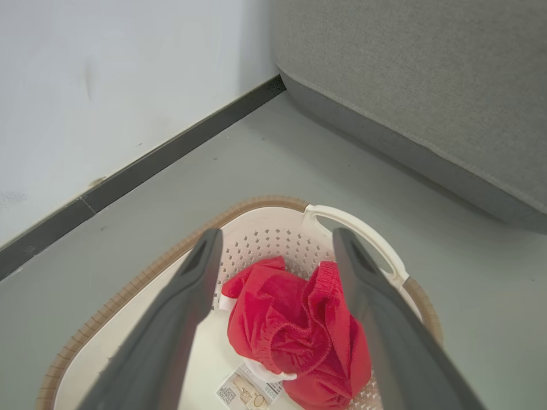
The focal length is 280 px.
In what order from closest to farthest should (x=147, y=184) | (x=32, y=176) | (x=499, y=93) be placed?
(x=499, y=93) < (x=32, y=176) < (x=147, y=184)

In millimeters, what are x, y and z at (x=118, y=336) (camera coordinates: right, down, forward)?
(-139, 118, 253)

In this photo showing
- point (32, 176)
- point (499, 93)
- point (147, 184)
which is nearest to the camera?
point (499, 93)

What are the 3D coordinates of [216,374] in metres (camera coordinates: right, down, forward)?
(-0.066, 0.198, 0.328)

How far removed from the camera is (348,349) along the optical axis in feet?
0.859

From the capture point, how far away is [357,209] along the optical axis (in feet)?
1.542

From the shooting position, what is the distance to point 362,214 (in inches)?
18.29

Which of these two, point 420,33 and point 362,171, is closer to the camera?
point 420,33

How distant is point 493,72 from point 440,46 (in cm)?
6.2

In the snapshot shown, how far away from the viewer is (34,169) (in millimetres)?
374

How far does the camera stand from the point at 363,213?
0.465 metres

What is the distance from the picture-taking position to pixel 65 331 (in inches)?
14.25

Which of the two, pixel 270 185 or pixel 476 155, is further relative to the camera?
pixel 270 185

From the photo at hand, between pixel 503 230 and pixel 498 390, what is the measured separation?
24.8 cm

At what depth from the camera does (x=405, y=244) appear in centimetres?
43.4

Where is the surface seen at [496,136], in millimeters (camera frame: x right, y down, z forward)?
(252, -78, 297)

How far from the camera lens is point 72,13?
0.960 feet

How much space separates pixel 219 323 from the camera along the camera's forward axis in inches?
14.11

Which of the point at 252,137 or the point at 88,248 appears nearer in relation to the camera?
the point at 88,248

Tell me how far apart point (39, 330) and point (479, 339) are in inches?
22.72

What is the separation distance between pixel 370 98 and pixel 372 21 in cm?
9.7

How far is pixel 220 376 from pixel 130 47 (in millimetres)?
428

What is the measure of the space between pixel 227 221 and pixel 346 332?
6.15 inches
